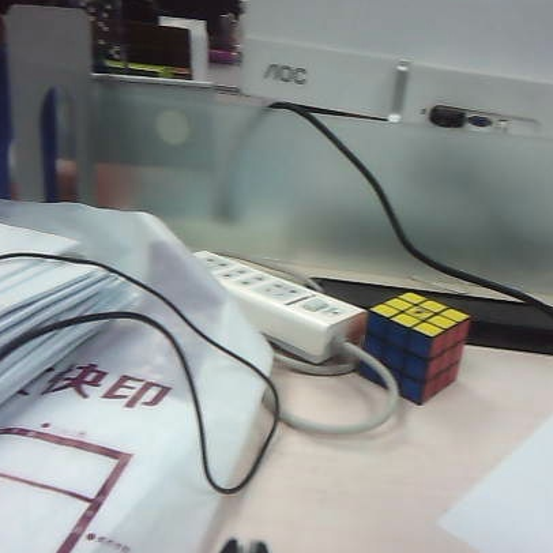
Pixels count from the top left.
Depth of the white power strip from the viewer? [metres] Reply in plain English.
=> It's about 0.495 m away.
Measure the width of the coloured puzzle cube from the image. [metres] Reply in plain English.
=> Looks like 0.075 m.
